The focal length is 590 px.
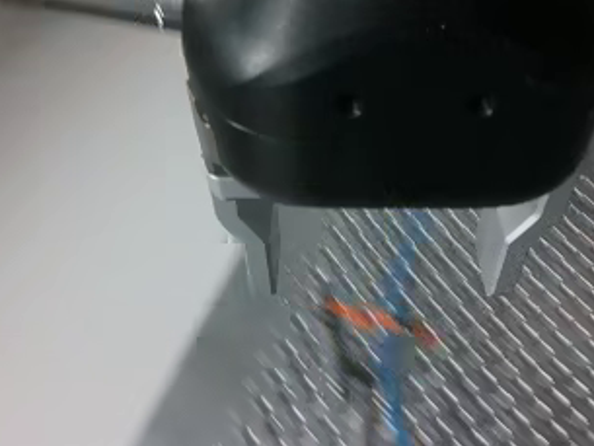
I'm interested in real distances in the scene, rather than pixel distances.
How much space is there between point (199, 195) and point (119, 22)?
302 mm

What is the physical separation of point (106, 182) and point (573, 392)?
14.79 inches

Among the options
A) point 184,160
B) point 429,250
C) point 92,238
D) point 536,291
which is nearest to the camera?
point 536,291

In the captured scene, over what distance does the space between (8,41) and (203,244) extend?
0.377 m

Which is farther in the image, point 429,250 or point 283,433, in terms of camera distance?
point 429,250

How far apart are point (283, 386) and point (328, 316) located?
56mm

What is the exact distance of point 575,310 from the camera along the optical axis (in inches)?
14.65

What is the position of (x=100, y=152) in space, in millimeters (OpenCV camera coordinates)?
(-166, -59, 517)

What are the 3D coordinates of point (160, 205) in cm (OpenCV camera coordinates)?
(-10.6, -1.4, 47.3)

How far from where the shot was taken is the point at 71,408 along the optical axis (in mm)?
358

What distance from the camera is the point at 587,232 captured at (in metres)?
0.417

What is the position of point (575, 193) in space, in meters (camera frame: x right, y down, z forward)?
(0.214, -0.023, 0.445)

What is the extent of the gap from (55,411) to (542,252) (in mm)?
331

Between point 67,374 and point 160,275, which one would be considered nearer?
point 67,374

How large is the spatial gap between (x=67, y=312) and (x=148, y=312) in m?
0.055

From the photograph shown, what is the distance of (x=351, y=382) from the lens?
0.349m

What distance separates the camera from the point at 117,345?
38.5cm

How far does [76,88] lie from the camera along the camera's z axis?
586 mm

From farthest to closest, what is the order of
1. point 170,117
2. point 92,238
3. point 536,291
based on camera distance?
point 170,117, point 92,238, point 536,291

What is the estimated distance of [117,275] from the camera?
0.427 m

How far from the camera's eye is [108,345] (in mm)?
386

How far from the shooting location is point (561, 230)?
419 mm

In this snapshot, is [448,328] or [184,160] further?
[184,160]
